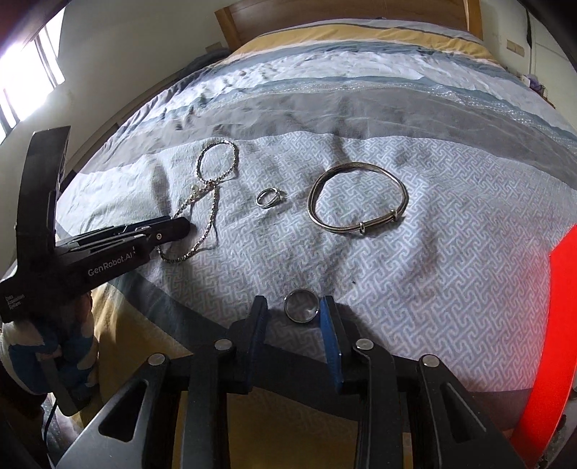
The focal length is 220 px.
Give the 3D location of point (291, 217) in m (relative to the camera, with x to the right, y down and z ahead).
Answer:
(-0.001, -0.019, 0.147)

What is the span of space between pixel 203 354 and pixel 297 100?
12.14 inches

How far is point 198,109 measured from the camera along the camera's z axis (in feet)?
1.260

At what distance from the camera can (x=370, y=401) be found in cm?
5.1

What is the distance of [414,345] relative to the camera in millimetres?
85

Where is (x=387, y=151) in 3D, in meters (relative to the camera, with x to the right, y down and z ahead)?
(0.076, -0.076, 0.157)

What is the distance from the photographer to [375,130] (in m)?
0.177

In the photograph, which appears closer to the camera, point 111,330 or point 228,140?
point 111,330

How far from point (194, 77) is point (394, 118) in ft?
3.914

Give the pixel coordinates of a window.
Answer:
[25,86]

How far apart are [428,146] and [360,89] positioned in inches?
6.86

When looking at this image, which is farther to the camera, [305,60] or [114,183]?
[305,60]

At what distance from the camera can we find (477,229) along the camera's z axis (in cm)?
10.1

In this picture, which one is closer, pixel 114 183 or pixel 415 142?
pixel 415 142

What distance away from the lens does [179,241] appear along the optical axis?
160mm

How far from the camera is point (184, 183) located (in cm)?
20.3

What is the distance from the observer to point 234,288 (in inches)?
5.01

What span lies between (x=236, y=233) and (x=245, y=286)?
0.042 meters
